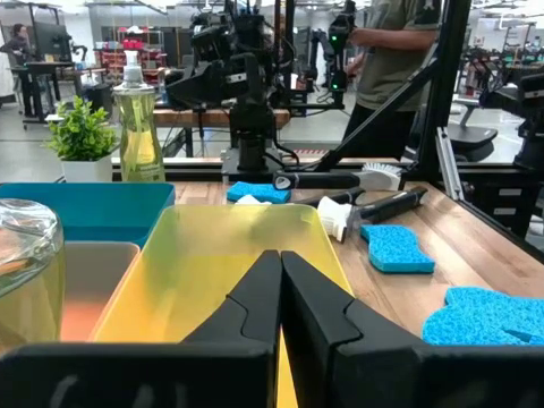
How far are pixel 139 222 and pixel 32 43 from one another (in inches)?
176.23

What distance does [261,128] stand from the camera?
0.731m

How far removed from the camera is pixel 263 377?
3.5 cm

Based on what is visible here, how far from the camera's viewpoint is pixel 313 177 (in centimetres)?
75.5

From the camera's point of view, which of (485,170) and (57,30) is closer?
(485,170)

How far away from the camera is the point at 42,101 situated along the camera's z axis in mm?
4017

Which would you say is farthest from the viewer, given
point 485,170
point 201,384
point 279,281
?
point 485,170

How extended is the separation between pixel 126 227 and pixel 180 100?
0.206m

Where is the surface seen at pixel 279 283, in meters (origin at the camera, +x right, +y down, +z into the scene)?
(0.001, 0.018, 0.082)

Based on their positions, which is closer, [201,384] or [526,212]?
[201,384]

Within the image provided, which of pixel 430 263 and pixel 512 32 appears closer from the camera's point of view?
pixel 430 263

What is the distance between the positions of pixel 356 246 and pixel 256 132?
33.3cm

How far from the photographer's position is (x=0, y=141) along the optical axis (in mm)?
3480

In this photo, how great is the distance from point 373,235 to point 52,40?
458.4cm

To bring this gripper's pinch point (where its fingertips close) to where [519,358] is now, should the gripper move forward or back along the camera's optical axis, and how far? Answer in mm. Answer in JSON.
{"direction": "back", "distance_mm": 73}

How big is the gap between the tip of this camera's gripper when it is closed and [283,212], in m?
0.359

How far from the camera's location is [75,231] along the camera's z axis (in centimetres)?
48.1

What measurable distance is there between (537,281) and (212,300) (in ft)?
1.294

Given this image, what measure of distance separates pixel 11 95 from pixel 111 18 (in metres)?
1.426

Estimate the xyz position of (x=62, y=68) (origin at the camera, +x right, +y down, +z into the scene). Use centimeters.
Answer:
(-232.1, -150.3, 392.1)

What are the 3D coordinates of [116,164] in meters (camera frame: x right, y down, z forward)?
(-0.355, -0.089, 0.815)

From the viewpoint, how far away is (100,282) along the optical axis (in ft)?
1.350

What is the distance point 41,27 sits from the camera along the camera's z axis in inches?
150.05

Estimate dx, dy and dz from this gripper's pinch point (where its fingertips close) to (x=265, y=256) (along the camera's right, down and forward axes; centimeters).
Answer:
(-0.6, -0.5, -0.9)

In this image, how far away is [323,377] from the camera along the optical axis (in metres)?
0.066

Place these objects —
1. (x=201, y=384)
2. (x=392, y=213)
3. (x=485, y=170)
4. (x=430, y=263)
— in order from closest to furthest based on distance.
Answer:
1. (x=201, y=384)
2. (x=430, y=263)
3. (x=392, y=213)
4. (x=485, y=170)

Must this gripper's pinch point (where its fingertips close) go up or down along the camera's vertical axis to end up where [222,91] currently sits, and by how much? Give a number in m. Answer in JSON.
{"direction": "up", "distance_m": 0.193}
